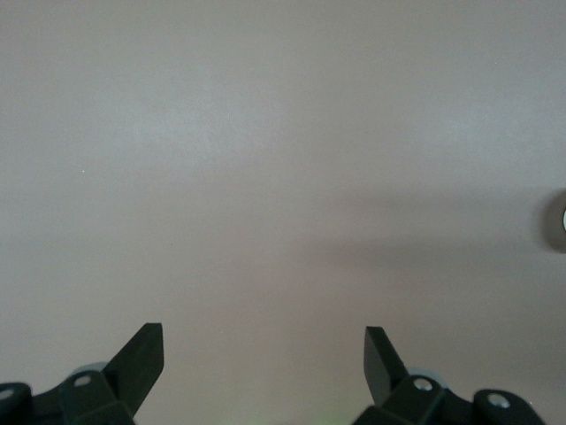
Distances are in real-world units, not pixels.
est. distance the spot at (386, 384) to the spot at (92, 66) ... 69.2 cm
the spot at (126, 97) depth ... 60.7 cm
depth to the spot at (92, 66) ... 60.0 cm
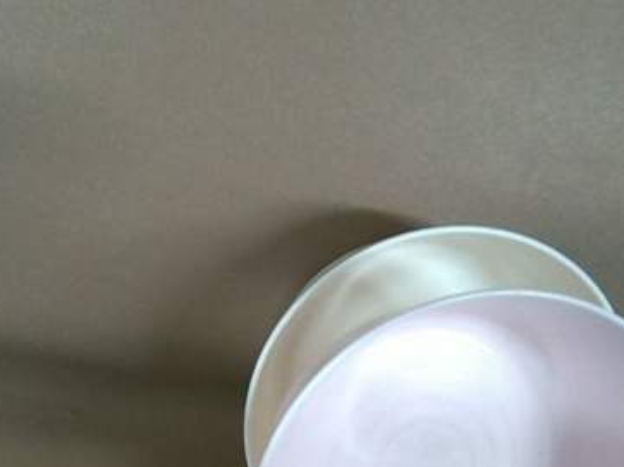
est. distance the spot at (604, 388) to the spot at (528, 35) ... 11.6 cm
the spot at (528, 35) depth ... 22.4 cm
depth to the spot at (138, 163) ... 21.5 cm
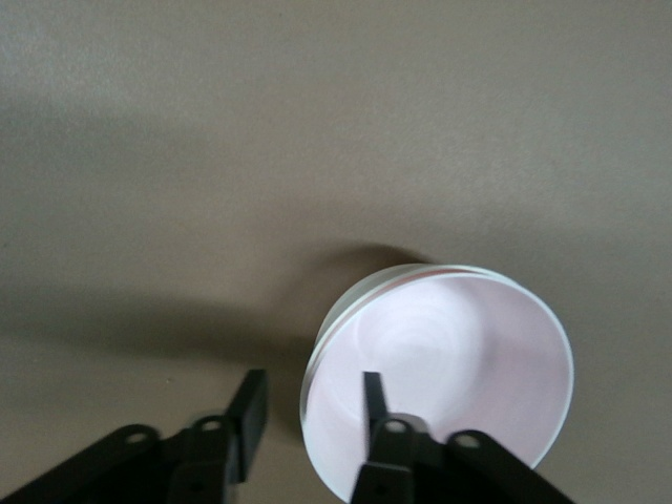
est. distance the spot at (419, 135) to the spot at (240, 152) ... 8.4 cm
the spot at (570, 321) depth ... 22.8 cm
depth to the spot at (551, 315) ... 18.3 cm
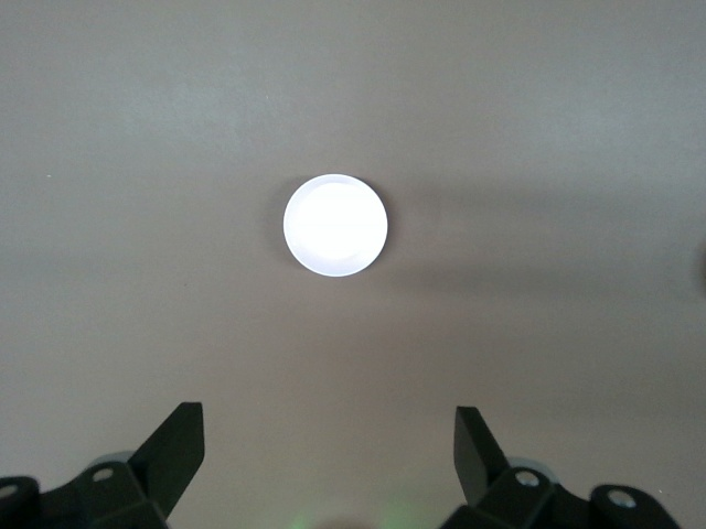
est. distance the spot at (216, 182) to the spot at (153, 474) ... 45.7 cm
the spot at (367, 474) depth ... 62.9 cm
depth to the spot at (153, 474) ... 11.6 cm
